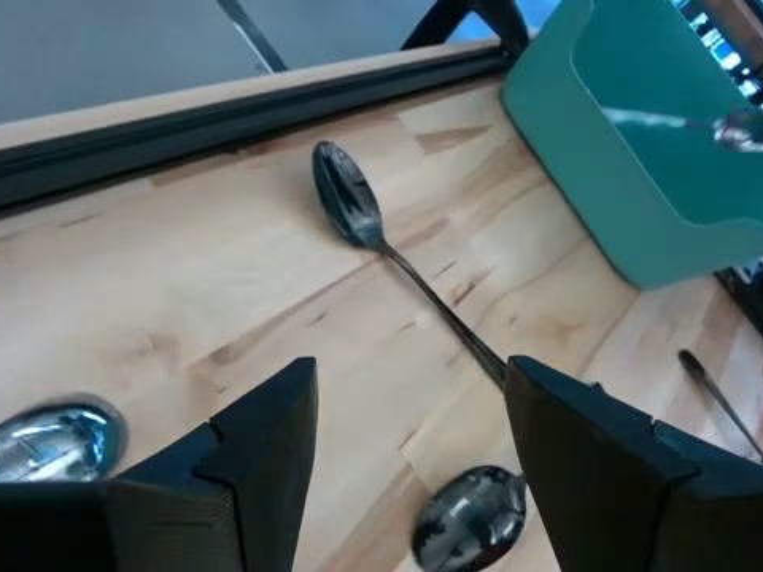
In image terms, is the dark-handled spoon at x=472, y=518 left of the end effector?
Nope.
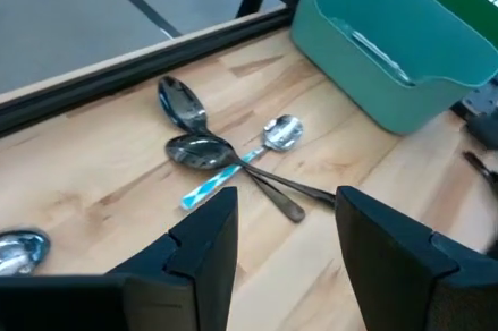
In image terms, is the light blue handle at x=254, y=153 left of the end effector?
Yep.
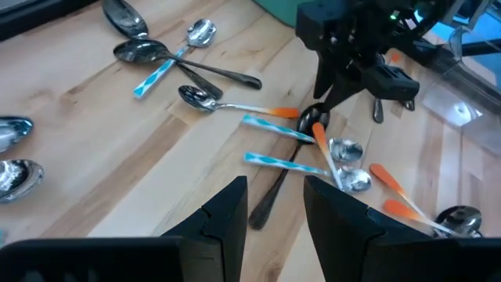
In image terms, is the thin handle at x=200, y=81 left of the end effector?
Yep.
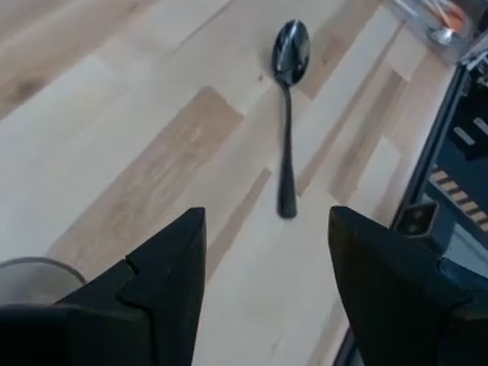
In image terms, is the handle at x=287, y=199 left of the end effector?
Nope.
